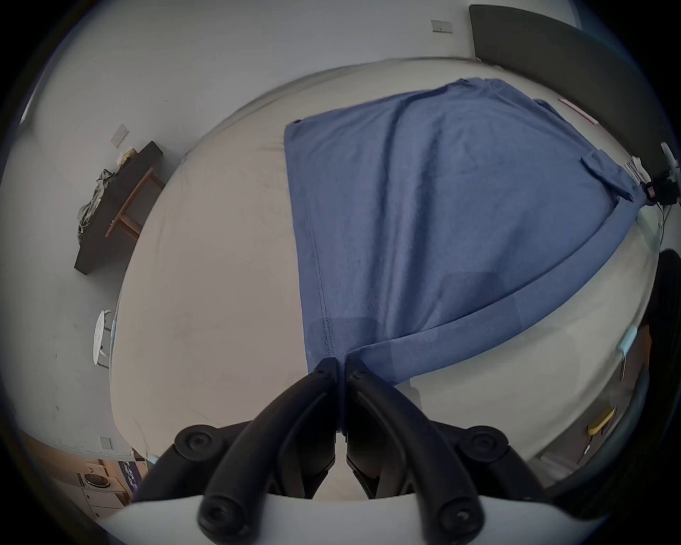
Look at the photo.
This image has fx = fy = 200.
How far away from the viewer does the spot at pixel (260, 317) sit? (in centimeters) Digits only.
17.8
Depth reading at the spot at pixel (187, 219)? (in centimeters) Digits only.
32.9
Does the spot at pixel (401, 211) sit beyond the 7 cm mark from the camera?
yes
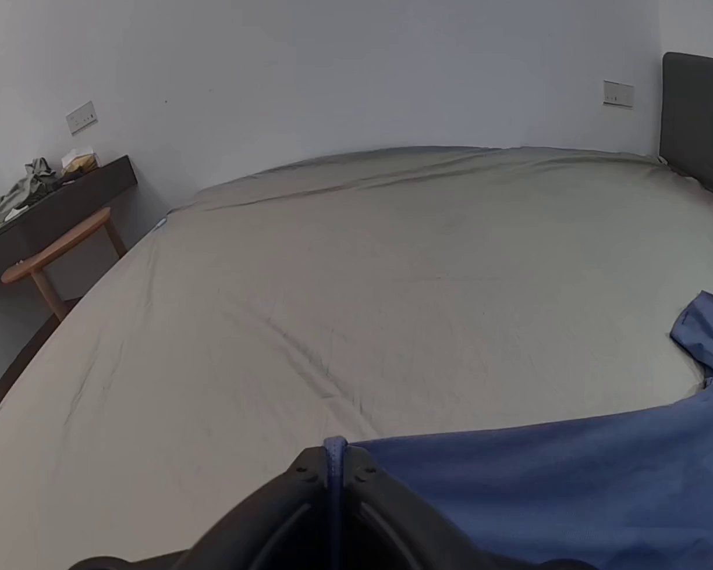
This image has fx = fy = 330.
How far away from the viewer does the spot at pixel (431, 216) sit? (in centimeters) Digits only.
65.1
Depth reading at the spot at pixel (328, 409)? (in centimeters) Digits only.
30.8
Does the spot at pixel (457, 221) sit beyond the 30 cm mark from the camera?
yes
